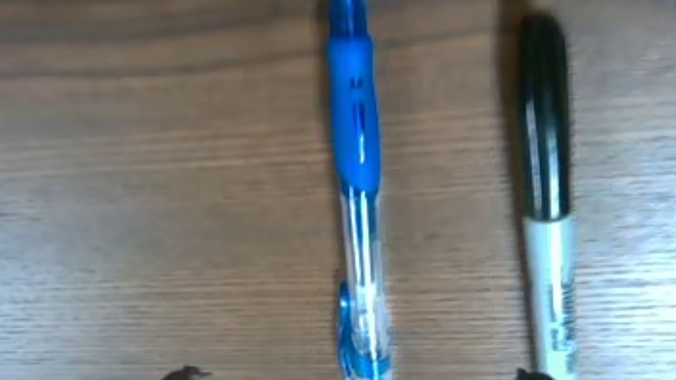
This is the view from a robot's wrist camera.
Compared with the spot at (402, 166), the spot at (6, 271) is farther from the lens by 36 millimetres.
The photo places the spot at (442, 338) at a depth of 192 millimetres.
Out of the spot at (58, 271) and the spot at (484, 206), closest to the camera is the spot at (484, 206).
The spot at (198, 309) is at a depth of 200 millimetres.
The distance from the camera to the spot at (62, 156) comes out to 182 millimetres.
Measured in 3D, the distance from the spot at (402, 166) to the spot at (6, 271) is 133 millimetres.
